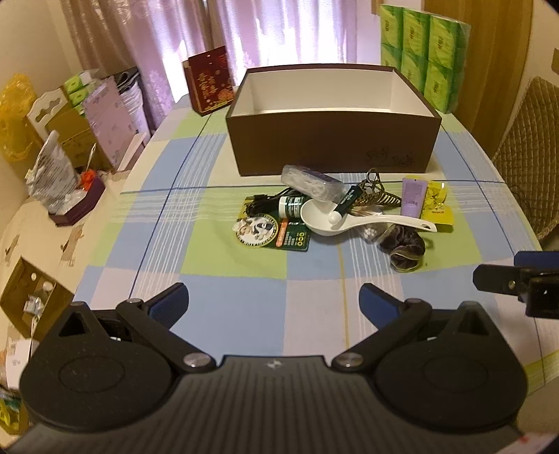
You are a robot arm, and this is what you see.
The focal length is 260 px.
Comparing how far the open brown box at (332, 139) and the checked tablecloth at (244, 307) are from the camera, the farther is the open brown box.
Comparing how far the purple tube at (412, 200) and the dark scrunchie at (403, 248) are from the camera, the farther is the purple tube.
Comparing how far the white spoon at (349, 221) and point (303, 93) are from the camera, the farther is point (303, 93).
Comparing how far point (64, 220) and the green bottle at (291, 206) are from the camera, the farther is point (64, 220).
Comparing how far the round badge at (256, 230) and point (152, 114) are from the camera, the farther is point (152, 114).
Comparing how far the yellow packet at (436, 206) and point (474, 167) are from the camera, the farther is point (474, 167).
